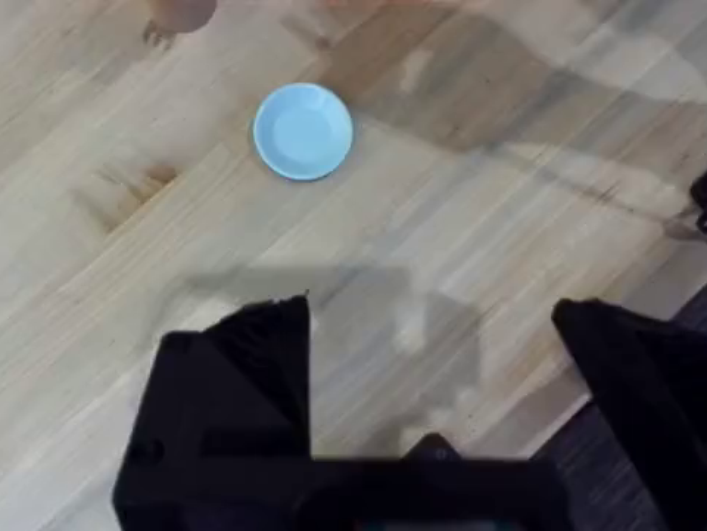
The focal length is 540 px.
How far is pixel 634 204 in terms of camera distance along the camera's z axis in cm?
47.7

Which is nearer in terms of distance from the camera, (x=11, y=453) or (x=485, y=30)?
(x=11, y=453)

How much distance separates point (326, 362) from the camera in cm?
42.7

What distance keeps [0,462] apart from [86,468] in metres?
0.064

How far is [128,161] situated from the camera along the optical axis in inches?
16.37

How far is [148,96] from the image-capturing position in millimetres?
422

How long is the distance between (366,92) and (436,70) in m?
0.064

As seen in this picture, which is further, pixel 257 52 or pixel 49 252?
pixel 257 52

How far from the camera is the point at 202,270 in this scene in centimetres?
41.8

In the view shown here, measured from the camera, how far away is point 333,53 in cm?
44.8

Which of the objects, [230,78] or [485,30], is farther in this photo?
[485,30]

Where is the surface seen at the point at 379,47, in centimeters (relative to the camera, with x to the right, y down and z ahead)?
(2.1, -18.2, 45.4)

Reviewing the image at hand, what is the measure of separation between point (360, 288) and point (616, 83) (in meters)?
0.285

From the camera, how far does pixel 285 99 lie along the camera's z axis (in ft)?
1.412

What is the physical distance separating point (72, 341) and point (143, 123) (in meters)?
0.181

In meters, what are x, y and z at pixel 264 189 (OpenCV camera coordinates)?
(-0.072, -0.061, 0.430)

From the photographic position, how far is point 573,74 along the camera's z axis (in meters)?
0.478

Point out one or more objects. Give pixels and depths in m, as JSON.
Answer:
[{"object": "light-blue plate", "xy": [304, 130], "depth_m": 0.434}]
